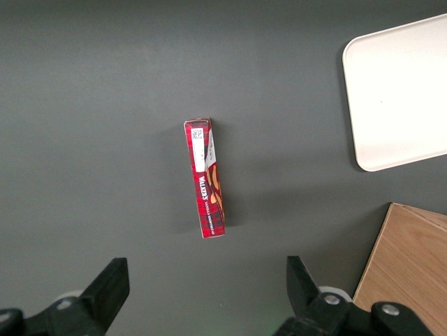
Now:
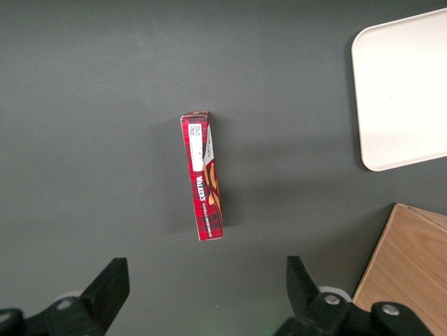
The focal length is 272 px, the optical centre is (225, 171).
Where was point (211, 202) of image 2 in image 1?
[213, 201]
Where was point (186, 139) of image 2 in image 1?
[189, 142]
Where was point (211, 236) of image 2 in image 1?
[214, 234]
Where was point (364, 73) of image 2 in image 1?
[356, 79]
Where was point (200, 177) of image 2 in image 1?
[202, 177]
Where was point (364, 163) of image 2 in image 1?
[359, 164]
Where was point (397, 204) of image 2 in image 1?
[393, 203]
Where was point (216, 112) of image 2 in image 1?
[217, 118]
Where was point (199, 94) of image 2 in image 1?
[201, 102]
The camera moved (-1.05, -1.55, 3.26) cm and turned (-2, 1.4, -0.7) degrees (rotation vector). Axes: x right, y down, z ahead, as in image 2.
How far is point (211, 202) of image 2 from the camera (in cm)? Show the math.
Match in image 1: (213, 201)
Lens distortion: small
Without the rotation = (213, 201) rotated by (2, -1.4, 0.7) degrees = (206, 191)
Shift in y = 191 − 202 = -11 px
Pixels from centre = 191 − 171 = 20 px
Depth = (focal length × move down − pixels from centre × move ahead) / shift = (272 × (-1.55) − 20 × 3.26) / (-11) = (-421.6 − 65.2) / (-11) = -486.8 / (-11) = 44.3 cm
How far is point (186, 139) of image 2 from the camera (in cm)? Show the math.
Match in image 1: (189, 142)
Lens distortion: small
Without the rotation = (189, 142) rotated by (2, -1.4, 0.7) degrees = (182, 132)
Shift in y = 132 − 139 = -7 px, too small to triangulate
Depth by eye ≈ 41.8 cm
